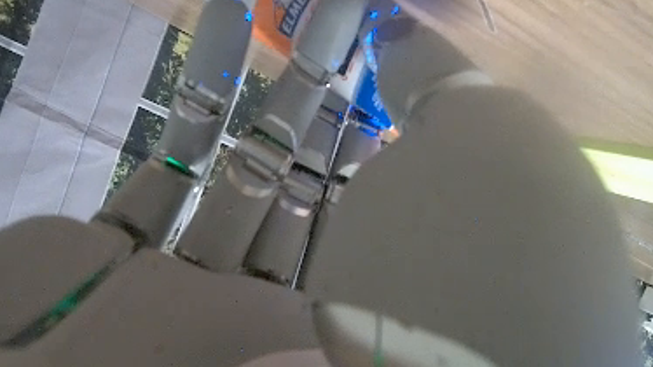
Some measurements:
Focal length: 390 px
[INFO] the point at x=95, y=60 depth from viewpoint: 0.526 metres
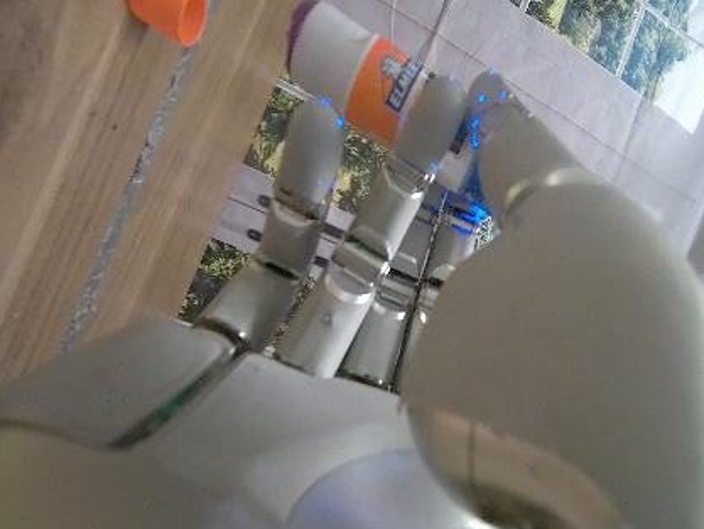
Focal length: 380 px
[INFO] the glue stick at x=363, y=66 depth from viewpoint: 0.122 metres
